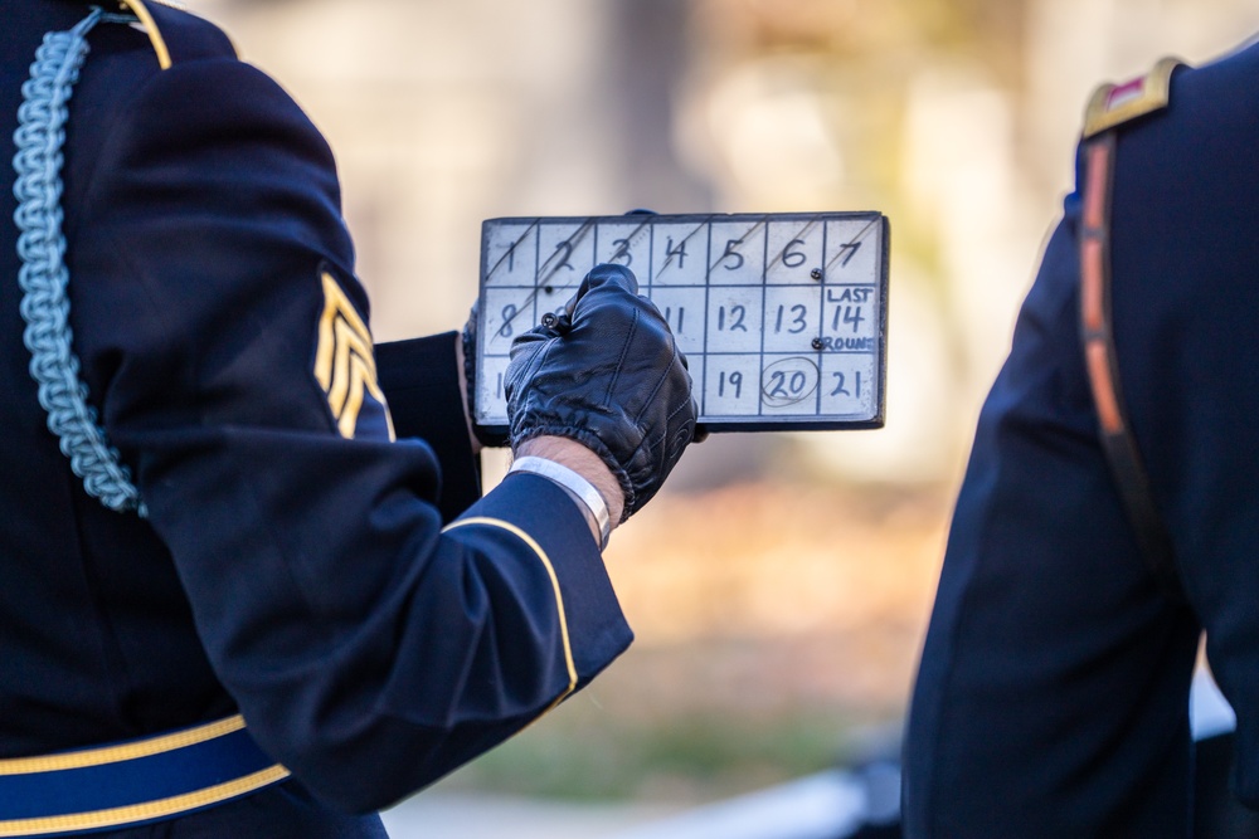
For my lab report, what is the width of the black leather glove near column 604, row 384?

11.8 centimetres

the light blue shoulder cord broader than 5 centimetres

no

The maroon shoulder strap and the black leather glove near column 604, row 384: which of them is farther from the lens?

the black leather glove

